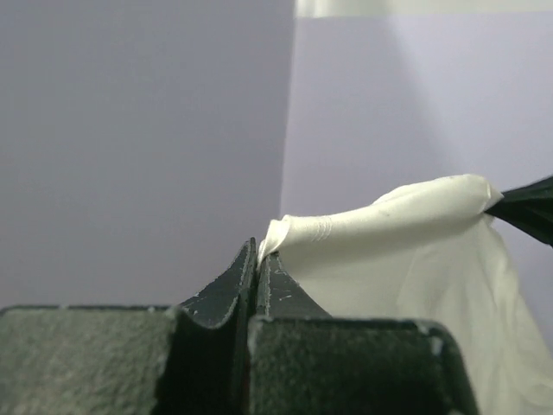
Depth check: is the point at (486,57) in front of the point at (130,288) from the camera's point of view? yes
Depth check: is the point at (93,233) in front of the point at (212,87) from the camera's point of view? yes
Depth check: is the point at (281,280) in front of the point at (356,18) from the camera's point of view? yes
